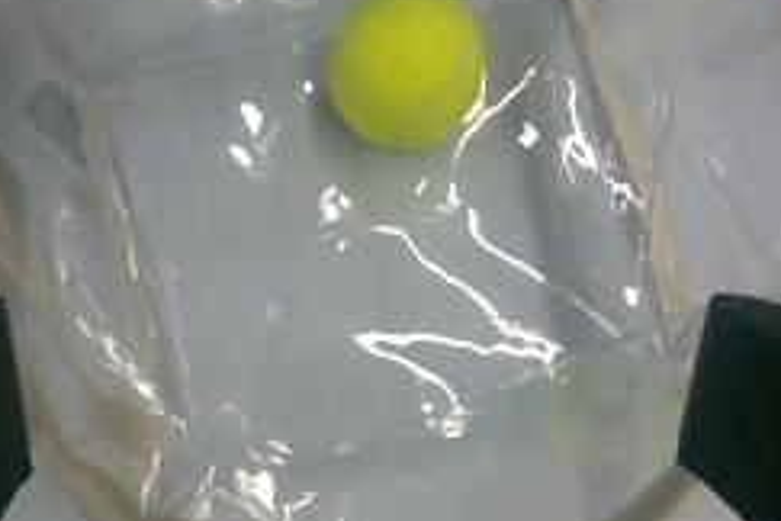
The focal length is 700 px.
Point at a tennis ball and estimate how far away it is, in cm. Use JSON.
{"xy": [406, 53], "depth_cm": 28.7}
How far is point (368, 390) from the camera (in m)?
0.321
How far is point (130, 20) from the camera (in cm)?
34.2
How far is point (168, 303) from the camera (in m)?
0.329
